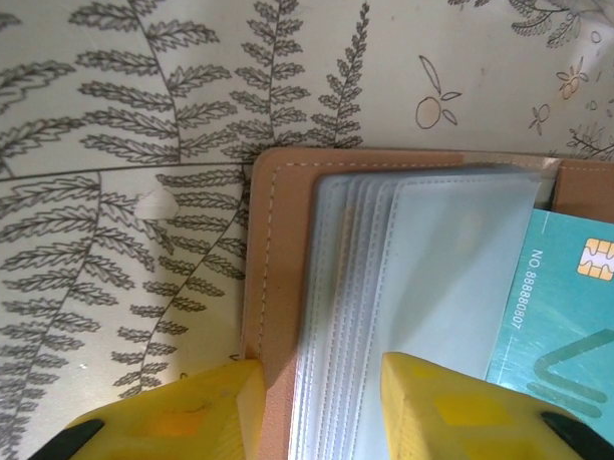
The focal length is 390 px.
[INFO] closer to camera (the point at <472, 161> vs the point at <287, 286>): the point at <287, 286>
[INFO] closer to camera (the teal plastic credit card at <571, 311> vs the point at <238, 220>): the point at <238, 220>
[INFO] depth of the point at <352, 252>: 8.5 cm
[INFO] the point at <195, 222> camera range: 7.6 cm
